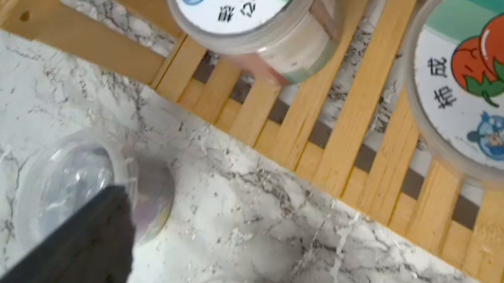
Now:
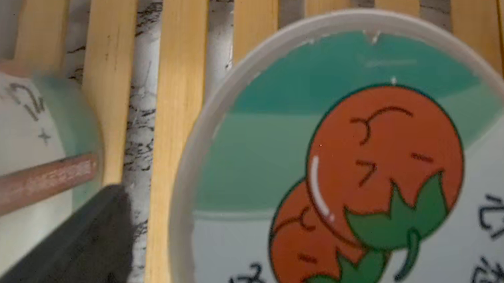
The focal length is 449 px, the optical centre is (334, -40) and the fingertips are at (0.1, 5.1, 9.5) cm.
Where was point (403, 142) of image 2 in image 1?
out of view
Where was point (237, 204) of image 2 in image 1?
[443, 31]
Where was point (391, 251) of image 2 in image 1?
out of view
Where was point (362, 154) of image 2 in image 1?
out of view
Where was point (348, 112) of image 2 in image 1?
out of view
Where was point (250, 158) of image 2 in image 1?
[456, 16]
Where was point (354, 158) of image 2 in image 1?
out of view
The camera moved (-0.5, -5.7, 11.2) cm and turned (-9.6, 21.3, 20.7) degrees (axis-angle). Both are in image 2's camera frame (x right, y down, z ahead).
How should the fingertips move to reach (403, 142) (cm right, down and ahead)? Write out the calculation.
Match in image 1: out of view, so can't triangulate
Estimated depth ≈ 9.8 cm
Right of the camera ≈ 1.5 cm
Down from the camera ≈ 3.7 cm
From the fingertips = (right, down, depth) - fingertips = (1.5, 3.7, 9.8) - (0.1, 5.1, 9.5) = (1.4, -1.4, 0.3) cm
Between the fingers? maybe
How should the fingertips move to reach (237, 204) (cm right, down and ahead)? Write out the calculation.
Match in image 1: (443, 31)
Lens distortion: small
With the camera's turn undone = (443, 31) rotated by (9.6, -21.3, -20.7) degrees = (281, -57)
Parallax in y = -57 - 204 = -261 px
Pixels from centre = -57 - (-40) = -17 px
Depth = (focal length * move down - pixels from centre * move ahead) / parallax = (449 * (-5.7) - (-17) * 11.2) / (-261) = (-2559.3 - (-190.4)) / (-261) = -2368.9 / (-261) = 9.1 cm
Right of the camera ≈ -2.0 cm
Down from the camera ≈ 4.6 cm
From the fingertips = (right, down, depth) - fingertips = (-2.0, 4.6, 9.1) - (0.1, 5.1, 9.5) = (-2.1, -0.5, -0.4) cm
Between the fingers? maybe
